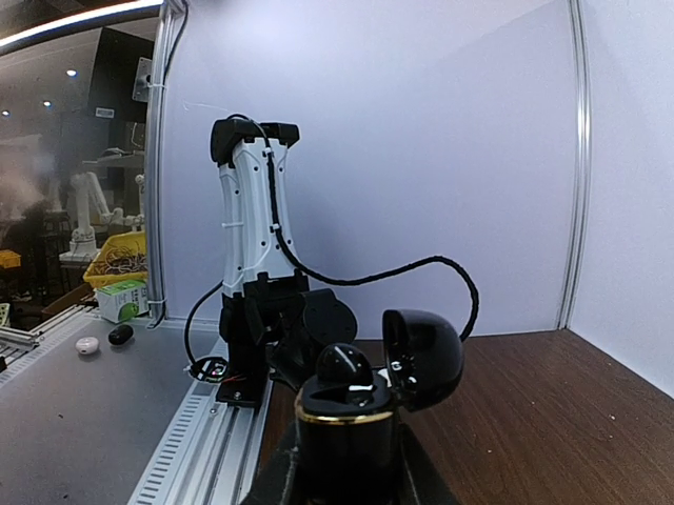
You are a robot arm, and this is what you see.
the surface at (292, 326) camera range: 368 mm
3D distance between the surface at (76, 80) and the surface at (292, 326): 3574 mm
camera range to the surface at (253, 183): 412 mm
